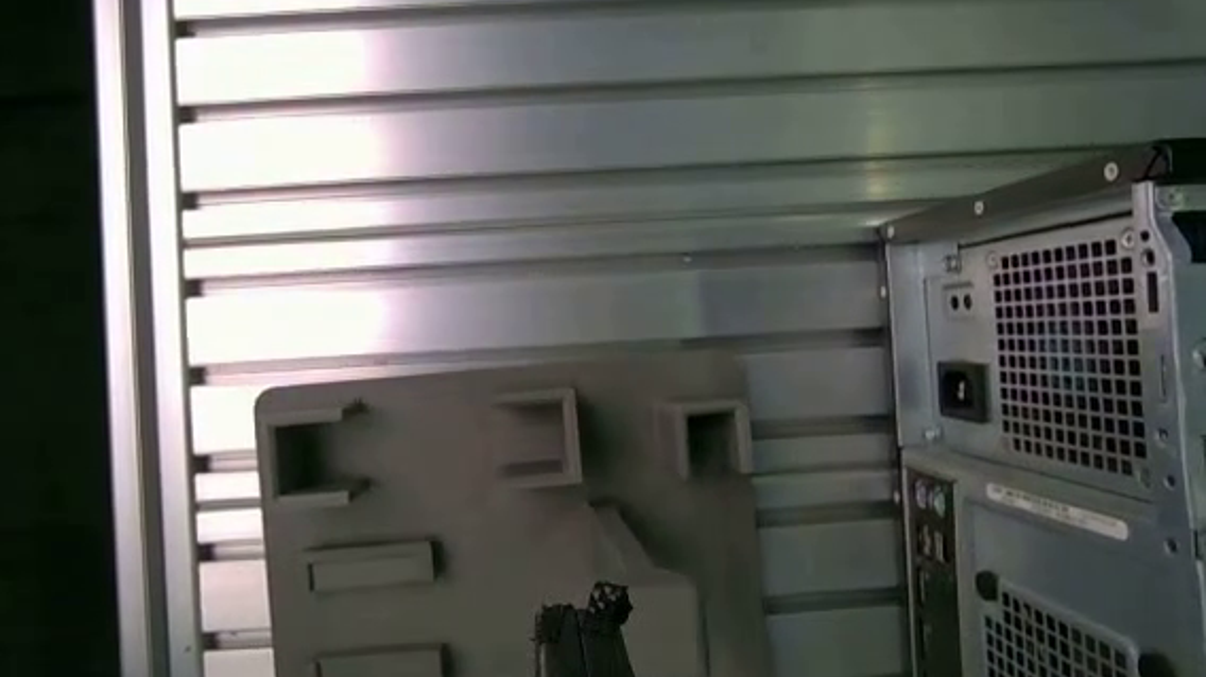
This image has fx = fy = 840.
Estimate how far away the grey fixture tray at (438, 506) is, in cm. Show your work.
Physical span ≈ 21.5 cm
Opposite edges: (268, 567), (753, 533)
Apparent span = √((753 − 268)² + (567 − 533)²) = 486 px
Distance from the camera = focal length × physical span / apparent span = 840 × 21.5 / 486 = 37.2 cm
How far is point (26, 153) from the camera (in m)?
1.169
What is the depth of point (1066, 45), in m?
0.389
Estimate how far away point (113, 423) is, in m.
0.367
